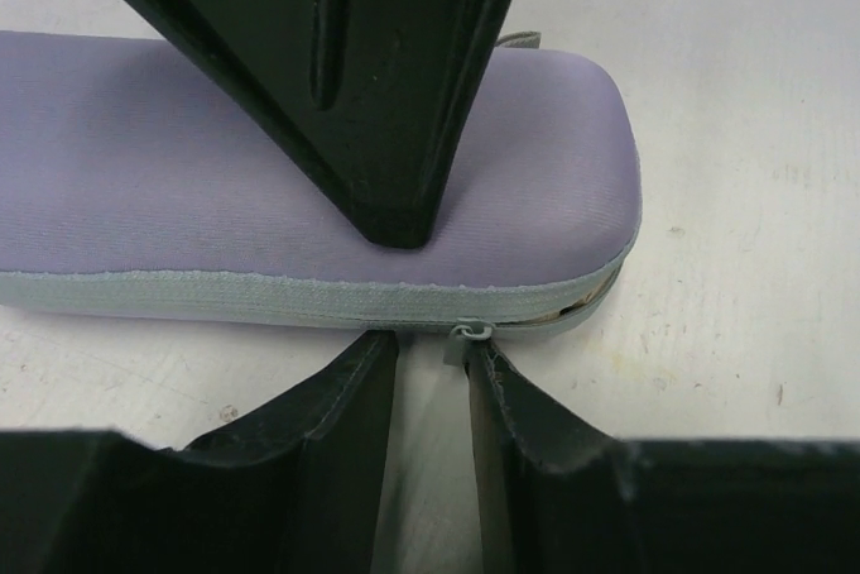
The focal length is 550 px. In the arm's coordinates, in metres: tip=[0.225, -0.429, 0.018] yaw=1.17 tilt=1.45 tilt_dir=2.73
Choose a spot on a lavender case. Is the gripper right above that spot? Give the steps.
Lavender case: pixel (114, 201)
Where the gripper would land: (429, 339)
Gap right in the image ≈ -0.066 m
Gap up in the image ≈ 0.008 m
Image right, in the arm's axes = (cos(yaw), sin(yaw)) = (cos(1.17), sin(1.17)) = (0.390, 0.921)
Image up, in the arm's axes = (-sin(yaw), cos(yaw)) = (-0.921, 0.390)
Move = gap right * image right + gap up * image up = -0.066 * (0.390, 0.921) + 0.008 * (-0.921, 0.390) = (-0.033, -0.058) m
Goal = tip + move = (0.225, -0.429) + (-0.033, -0.058) = (0.192, -0.487) m
Distance to move = sqrt((-0.033)^2 + (-0.058)^2) = 0.067 m
Lined up (within 0.02 m)? 0.067 >= 0.02, so no
